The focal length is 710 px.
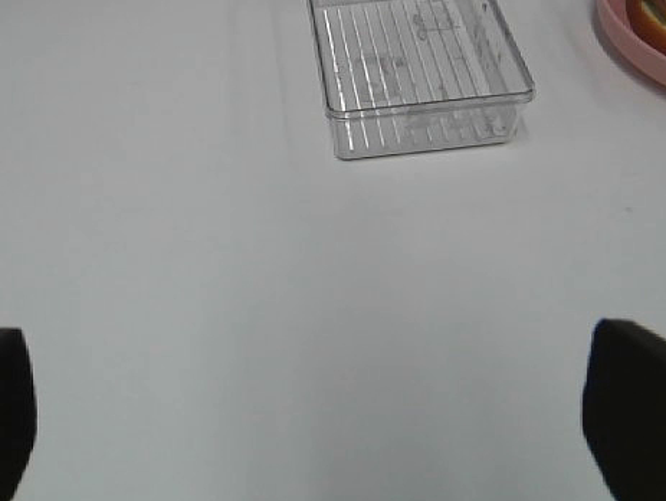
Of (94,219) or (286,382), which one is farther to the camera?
(94,219)

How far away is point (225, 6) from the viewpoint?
0.582 meters

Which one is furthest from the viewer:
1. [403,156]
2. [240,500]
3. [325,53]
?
[325,53]

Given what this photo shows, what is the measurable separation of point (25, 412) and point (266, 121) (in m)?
0.403

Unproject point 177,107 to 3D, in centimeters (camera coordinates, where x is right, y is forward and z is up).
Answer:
(-11.4, 51.2, 10.5)

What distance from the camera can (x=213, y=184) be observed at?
46.9 centimetres

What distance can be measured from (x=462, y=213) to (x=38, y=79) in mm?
336

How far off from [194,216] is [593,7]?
0.366m

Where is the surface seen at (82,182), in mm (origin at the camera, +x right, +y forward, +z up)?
(-168, 471, 46)

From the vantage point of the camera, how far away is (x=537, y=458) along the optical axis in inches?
14.25

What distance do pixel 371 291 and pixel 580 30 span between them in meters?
0.293

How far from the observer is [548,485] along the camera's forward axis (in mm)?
355

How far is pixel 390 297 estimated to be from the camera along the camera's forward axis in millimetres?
416

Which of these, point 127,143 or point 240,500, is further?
point 127,143

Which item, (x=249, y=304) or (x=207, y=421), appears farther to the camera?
(x=249, y=304)

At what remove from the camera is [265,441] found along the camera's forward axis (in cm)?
36.8

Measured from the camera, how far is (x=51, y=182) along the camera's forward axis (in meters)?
0.472

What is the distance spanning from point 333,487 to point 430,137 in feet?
0.766

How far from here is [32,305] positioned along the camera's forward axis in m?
0.415

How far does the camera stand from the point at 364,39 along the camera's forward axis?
555mm

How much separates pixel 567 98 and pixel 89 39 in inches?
14.68

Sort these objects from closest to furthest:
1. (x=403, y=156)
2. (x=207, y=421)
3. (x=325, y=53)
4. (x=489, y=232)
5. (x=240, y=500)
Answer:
(x=240, y=500) → (x=207, y=421) → (x=489, y=232) → (x=403, y=156) → (x=325, y=53)

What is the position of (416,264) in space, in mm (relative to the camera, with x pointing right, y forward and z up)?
(50, 429, -8)
